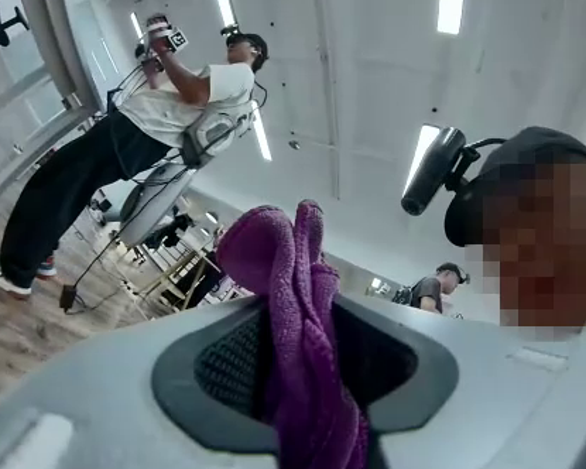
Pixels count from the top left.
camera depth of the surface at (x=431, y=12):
118.1 centimeters
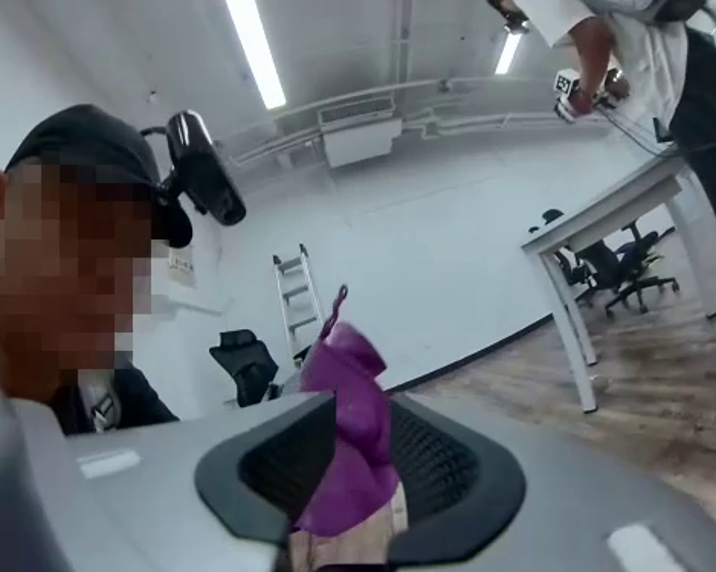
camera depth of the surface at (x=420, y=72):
228.2 centimeters
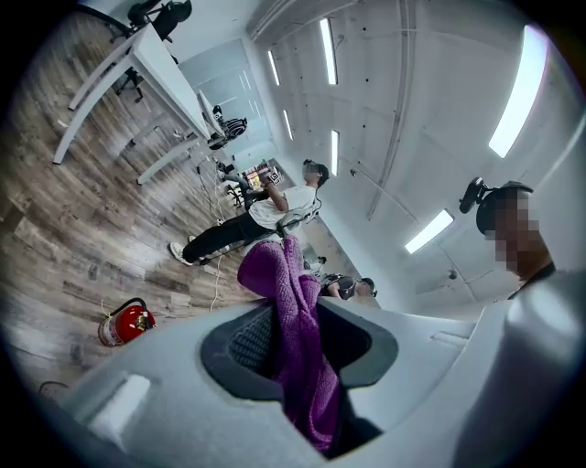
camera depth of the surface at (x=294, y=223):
112.9 centimeters
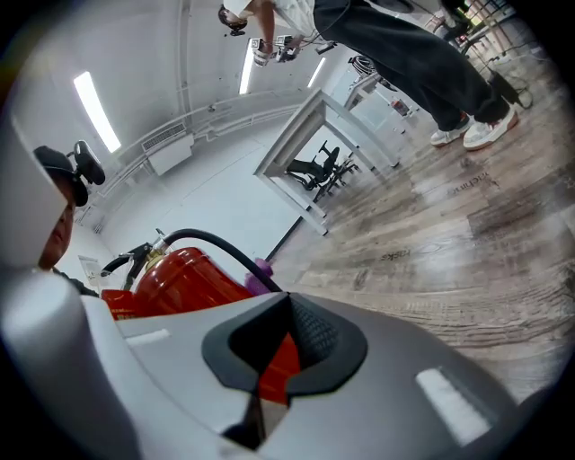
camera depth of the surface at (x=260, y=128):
343.4 centimeters
